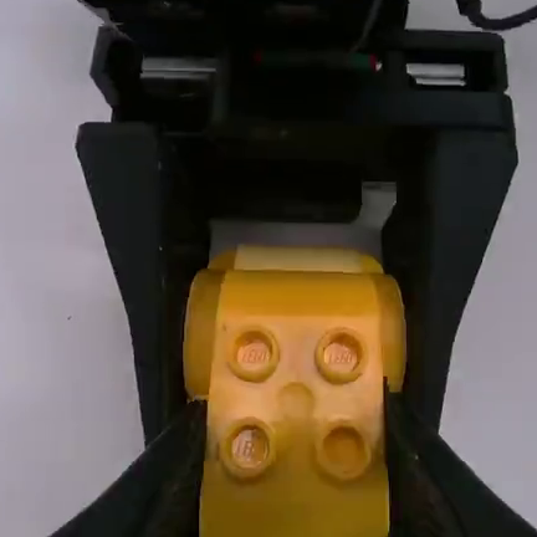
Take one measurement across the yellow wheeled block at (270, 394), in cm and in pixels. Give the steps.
Physical size ≈ 4.0 cm
Opposite edges: (190, 394), (382, 394)
Apparent size = 382 − 190 = 192 px
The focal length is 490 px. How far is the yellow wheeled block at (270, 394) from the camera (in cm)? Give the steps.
Distance from the camera = focal length × physical size / apparent size = 490 × 4.0 / 192 = 10.2 cm
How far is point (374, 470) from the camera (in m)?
0.086
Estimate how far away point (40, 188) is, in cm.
17.7
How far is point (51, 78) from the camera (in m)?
0.204
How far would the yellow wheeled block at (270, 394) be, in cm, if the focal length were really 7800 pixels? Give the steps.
Distance from the camera = focal length × physical size / apparent size = 7800 × 4.0 / 192 = 162.5 cm
